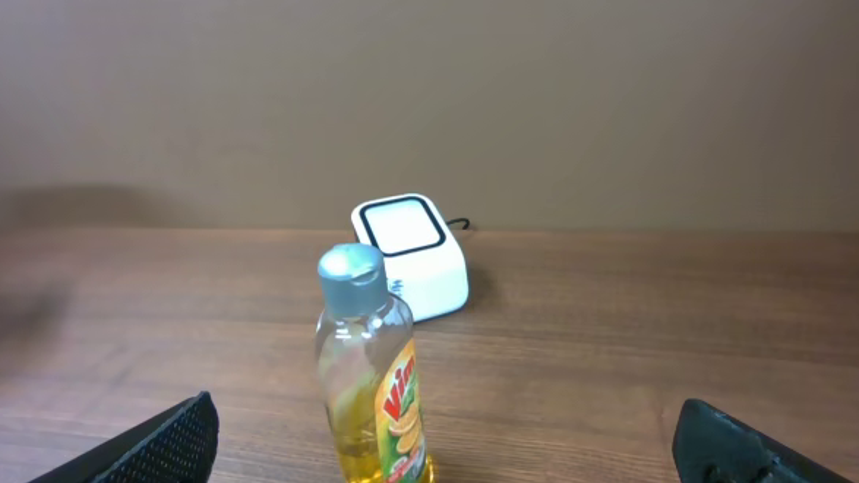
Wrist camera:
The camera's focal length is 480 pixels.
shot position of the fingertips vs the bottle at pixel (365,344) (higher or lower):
lower
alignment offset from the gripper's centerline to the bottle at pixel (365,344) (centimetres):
left 3.9 / down 6.5
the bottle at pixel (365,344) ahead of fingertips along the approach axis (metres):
0.115
